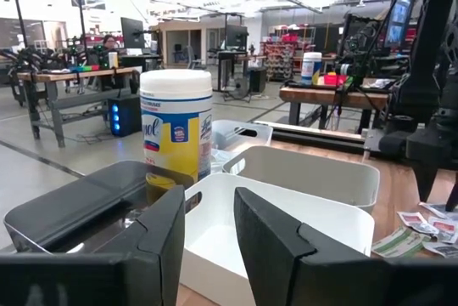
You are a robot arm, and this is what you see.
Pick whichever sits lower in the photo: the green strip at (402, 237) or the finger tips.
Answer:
The green strip at (402, 237).
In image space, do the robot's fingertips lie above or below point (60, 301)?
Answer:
Above.
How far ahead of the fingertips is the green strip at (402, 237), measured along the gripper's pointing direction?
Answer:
21 centimeters.
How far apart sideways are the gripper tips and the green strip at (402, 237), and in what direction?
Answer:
Right: 28 centimeters.
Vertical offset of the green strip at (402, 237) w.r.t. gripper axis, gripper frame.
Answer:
Down: 17 centimeters.
